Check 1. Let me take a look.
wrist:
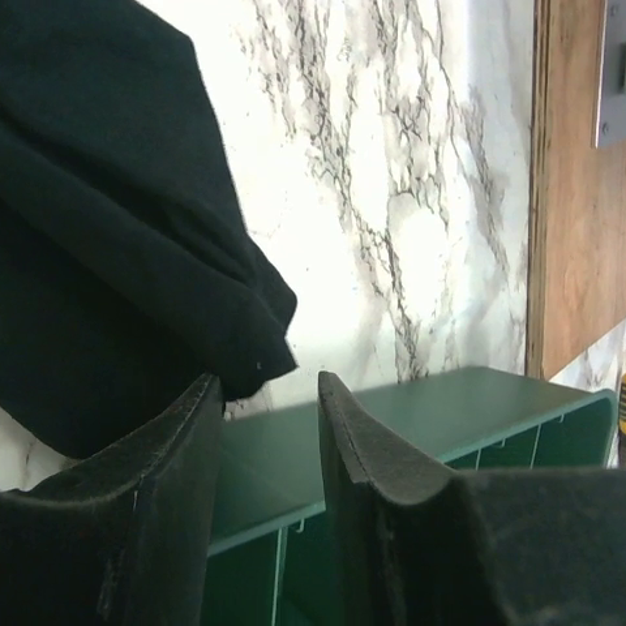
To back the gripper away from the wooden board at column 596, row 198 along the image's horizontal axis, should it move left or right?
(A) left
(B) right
(A)
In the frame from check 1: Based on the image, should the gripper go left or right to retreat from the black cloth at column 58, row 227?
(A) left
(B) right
(B)
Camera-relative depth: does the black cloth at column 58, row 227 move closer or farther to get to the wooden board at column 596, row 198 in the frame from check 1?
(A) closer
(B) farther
(B)
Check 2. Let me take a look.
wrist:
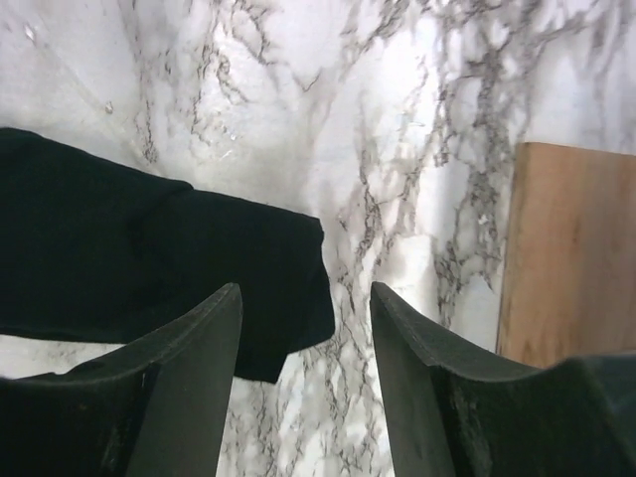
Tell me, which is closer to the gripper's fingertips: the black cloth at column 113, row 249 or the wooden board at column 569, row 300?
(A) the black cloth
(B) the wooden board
(A)
